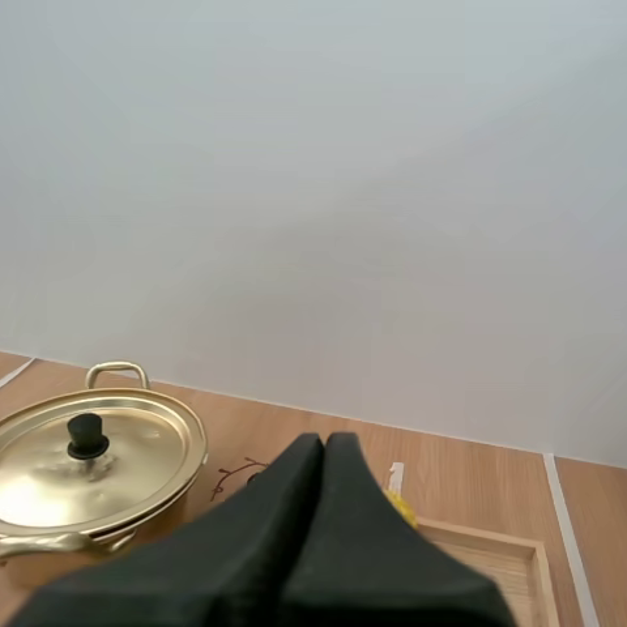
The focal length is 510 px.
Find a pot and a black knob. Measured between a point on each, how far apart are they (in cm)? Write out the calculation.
Pot: at (84, 476), depth ≈ 35.8 cm
Black knob: at (89, 443), depth ≈ 37.0 cm
Difference across the image ≈ 2.1 cm
Depth difference = 37.0 − 35.8 = 1.2 cm
Distance = √(difference across the image² + depth difference²) = √(2.1² + 1.2²) = 2.4 cm
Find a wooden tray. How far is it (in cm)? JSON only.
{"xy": [510, 561], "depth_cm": 41.7}
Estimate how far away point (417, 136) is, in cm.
43.8
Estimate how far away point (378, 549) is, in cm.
6.3
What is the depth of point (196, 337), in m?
0.565
